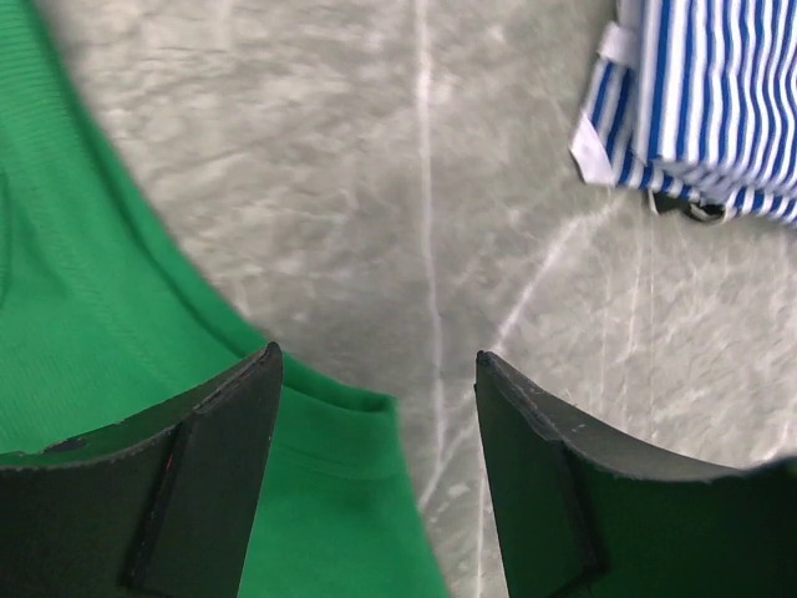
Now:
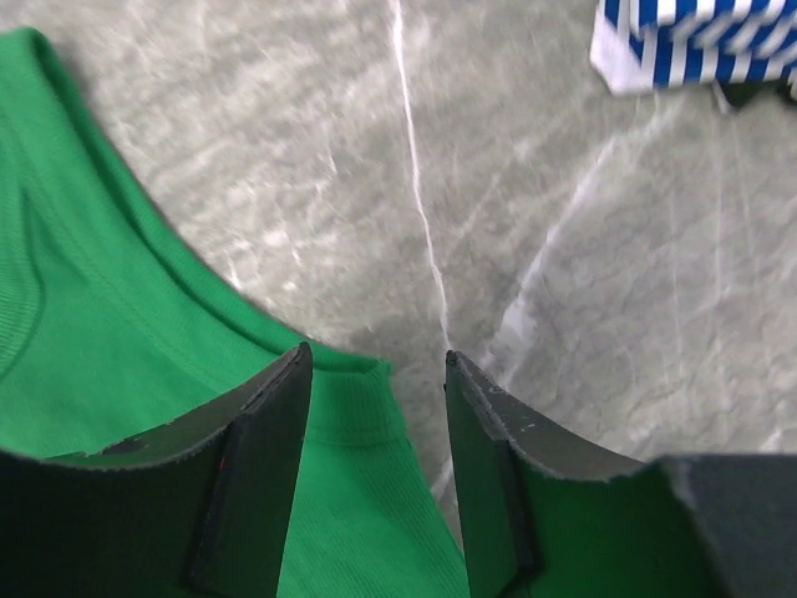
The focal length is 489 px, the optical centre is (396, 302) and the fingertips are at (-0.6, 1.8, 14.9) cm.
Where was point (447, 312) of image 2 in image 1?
[441, 352]
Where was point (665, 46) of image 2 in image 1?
[629, 157]
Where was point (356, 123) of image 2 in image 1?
[379, 164]
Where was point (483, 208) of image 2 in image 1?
[479, 262]
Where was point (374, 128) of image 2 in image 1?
[395, 172]
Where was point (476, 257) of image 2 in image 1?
[469, 305]
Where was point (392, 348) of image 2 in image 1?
[392, 383]
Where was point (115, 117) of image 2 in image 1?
[109, 100]
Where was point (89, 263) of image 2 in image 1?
[79, 275]
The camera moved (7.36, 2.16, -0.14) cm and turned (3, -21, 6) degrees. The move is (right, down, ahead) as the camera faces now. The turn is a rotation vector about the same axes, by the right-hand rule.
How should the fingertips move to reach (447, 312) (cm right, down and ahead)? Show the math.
Same point in image 1: (441, 352)
Lens distortion: small
Without the rotation = (441, 352) rotated by (-3, 21, -6) degrees = (645, 370)
Shift in x = 645 - 447 = 198 px
Pixels from centre = 645 - 396 = 249 px
Depth = (focal length * move right - pixels from centre * move ahead) / shift = (489 * 7.36 - 249 * (-0.14)) / 198 = (3599.04 - (-34.86)) / 198 = 3633.9 / 198 = 18.4 cm
Right of the camera = (x - centre x) * depth / focal length = (447 - 396) * 18.4 / 489 = 1.9 cm
Down from the camera = (y - centre y) * depth / focal length = (312 - 302) * 18.4 / 489 = 0.4 cm
From the fingertips = (right, down, depth) - fingertips = (1.9, 0.4, 18.4) - (-0.6, 1.8, 14.9) = (2.5, -1.4, 3.5) cm
Would the fingertips close on that exact spot? no
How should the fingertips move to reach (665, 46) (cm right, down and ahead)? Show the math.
Same point in image 1: (629, 157)
Lens distortion: small
Without the rotation = (629, 157) rotated by (-3, 21, -6) degrees = (879, 105)
Shift in x = 879 - 665 = 214 px
Pixels from centre = 879 - 396 = 483 px
Depth = (focal length * move right - pixels from centre * move ahead) / shift = (489 * 7.36 - 483 * (-0.14)) / 214 = (3599.04 - (-67.62)) / 214 = 3666.66 / 214 = 17.1 cm
Right of the camera: about 9.5 cm
Down from the camera: about -9.1 cm
From the fingertips = (right, down, depth) - fingertips = (9.5, -9.1, 17.1) - (-0.6, 1.8, 14.9) = (10.1, -10.9, 2.2) cm
Would the fingertips close on that exact spot? no
